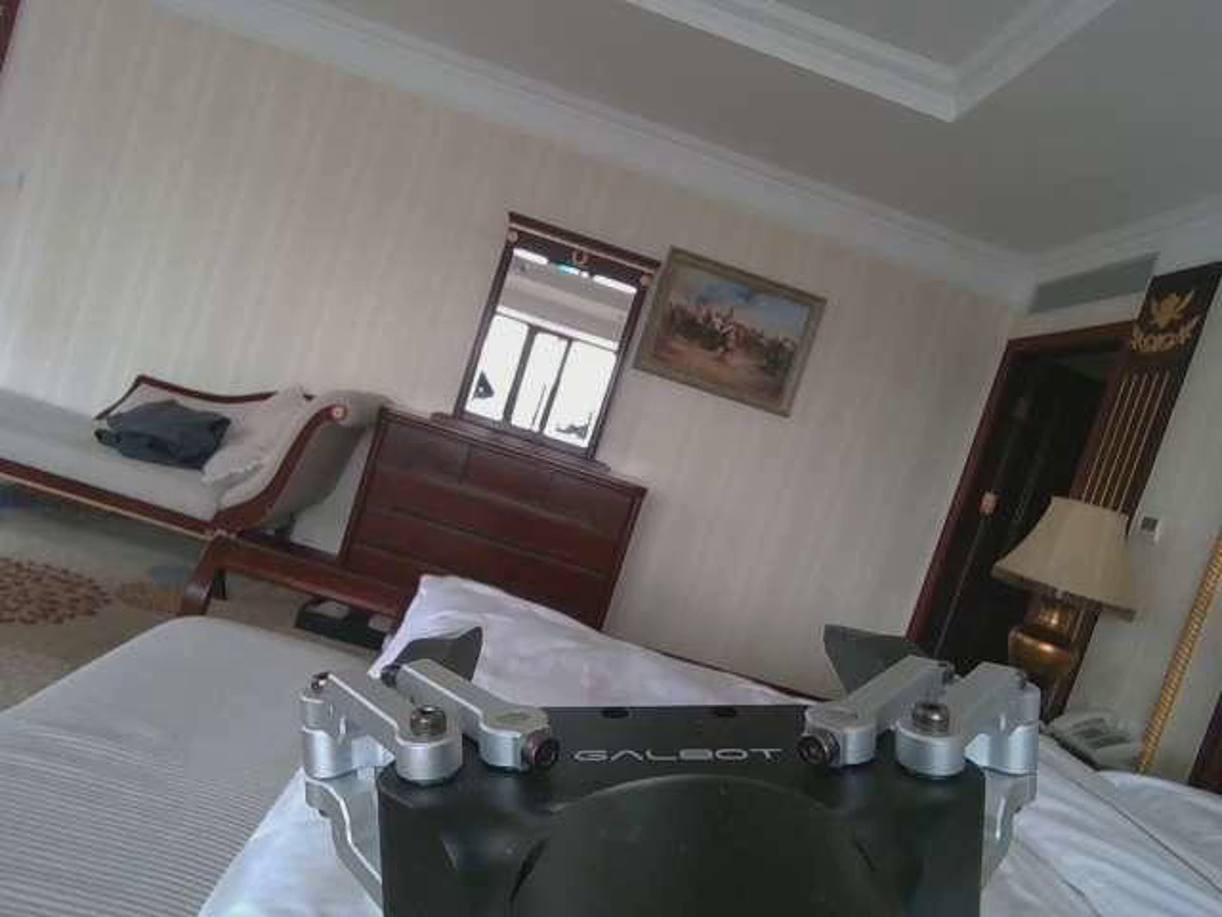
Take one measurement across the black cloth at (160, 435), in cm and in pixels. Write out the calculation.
True size ~ 26.9 cm
Edges: (155, 463), (168, 399)
Size in the image = sqrt((168 - 155)**2 + (463 - 399)**2) = 65 px
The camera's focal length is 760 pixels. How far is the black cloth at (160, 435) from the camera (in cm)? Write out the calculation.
Depth = focal length * true size / size in the image = 760 * 26.9 / 65 = 314.5 cm
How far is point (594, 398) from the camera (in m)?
3.581
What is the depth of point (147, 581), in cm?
272.0
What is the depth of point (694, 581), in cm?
371.9
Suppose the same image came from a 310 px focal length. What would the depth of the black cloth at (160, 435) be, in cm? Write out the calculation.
Depth = focal length * true size / size in the image = 310 * 26.9 / 65 = 128.3 cm
